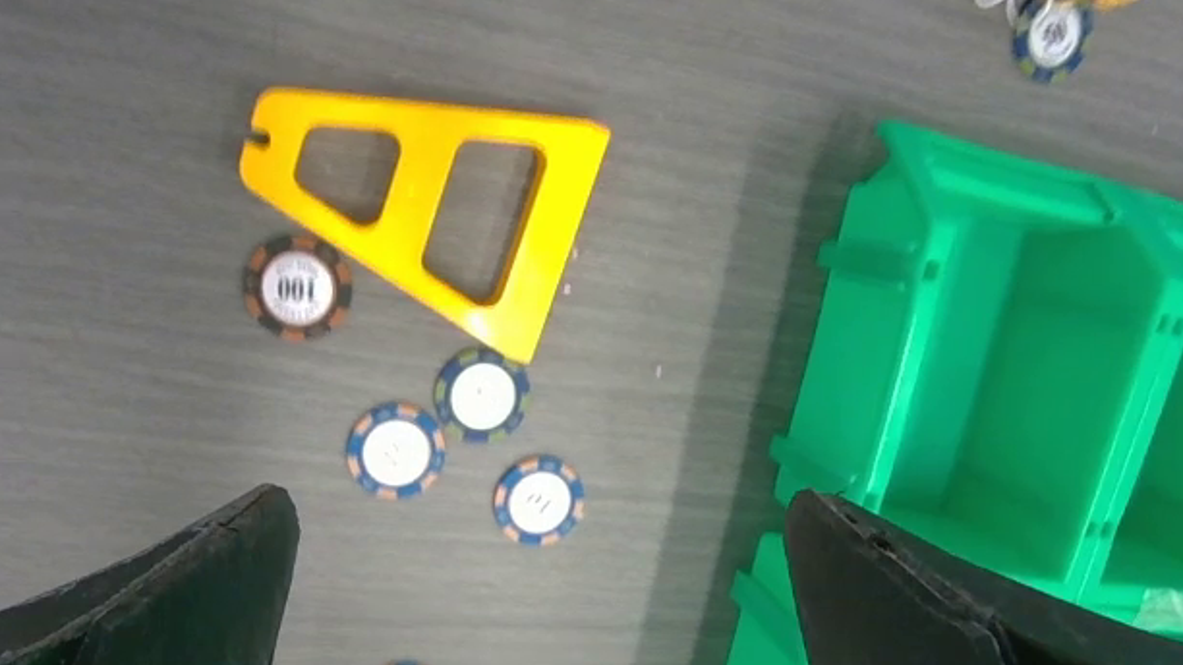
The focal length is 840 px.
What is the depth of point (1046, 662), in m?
0.073
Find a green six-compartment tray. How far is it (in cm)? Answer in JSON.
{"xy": [1089, 403], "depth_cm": 35.2}
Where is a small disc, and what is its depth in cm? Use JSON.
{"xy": [480, 389], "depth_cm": 34.8}
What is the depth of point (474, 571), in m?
0.372
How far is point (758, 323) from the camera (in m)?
0.375
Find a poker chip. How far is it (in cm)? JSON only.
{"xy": [542, 490], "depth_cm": 36.7}
